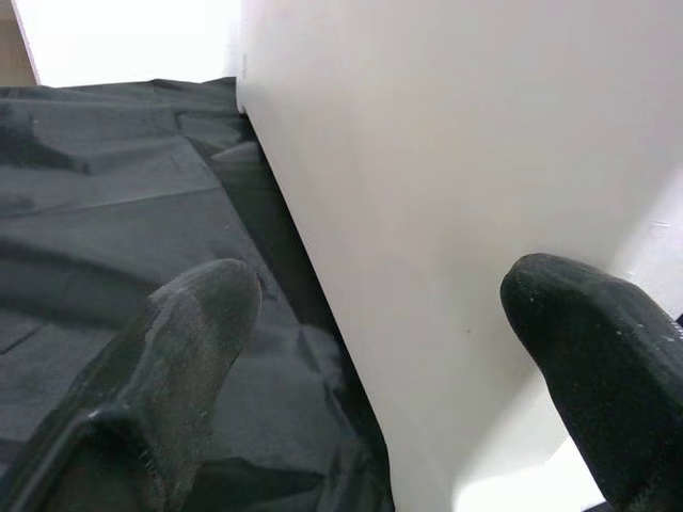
Q: camera distance: pixel (590, 252) less than pixel (83, 350)? Write 1 for yes and 0 for no.
A: 1
Q: How far away does pixel (638, 353) sit from the point where this was shot?
A: Approximately 6.2 cm
Q: How far from pixel (244, 210) is pixel (638, 353)?
A: Approximately 31.6 cm
Q: What's the distance from my viewpoint to pixel (240, 314)?
A: Approximately 9.0 cm
Q: Estimate, in the real 3D scene, the distance from pixel (74, 49) to pixel (83, 350).
A: Approximately 35.4 cm
